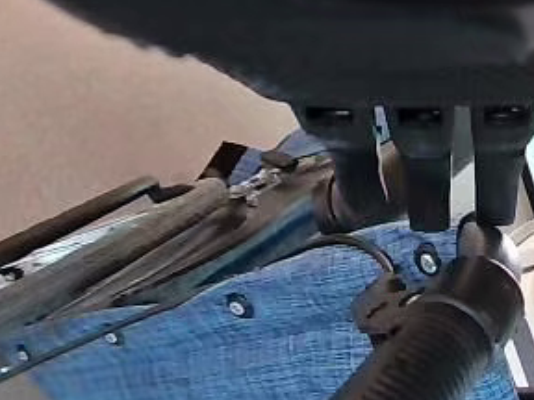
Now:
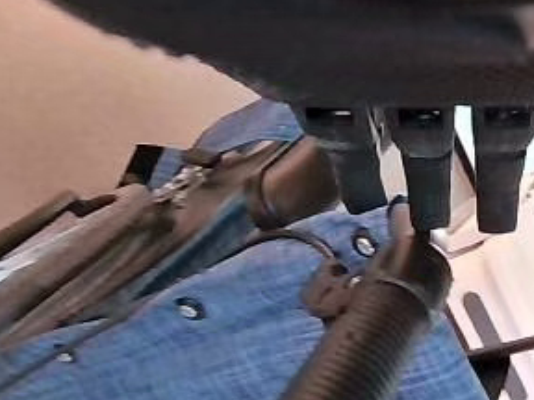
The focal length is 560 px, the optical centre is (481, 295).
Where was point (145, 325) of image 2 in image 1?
[192, 316]
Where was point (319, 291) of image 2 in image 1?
[373, 306]
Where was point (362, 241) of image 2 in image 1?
[425, 257]
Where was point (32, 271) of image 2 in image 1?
[98, 247]
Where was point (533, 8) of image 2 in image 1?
on the gripper
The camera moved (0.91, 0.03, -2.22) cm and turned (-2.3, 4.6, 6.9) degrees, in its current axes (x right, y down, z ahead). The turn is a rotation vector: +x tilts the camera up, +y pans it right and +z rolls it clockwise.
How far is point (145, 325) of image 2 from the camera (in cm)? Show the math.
In image 1: (192, 316)
Lens distortion: small
Corrected for the turn = (192, 316) rotated by (2.3, -4.6, -6.9) degrees = (137, 333)
Parallax in x = 137 − 145 = -8 px, too small to triangulate
Depth ≈ 34.4 cm
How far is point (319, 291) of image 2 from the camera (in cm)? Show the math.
In image 1: (373, 306)
Lens distortion: small
Corrected for the turn = (373, 306) rotated by (2.3, -4.6, -6.9) degrees = (326, 299)
Parallax in y = 299 − 291 = 8 px, too small to triangulate
Depth ≈ 26.9 cm
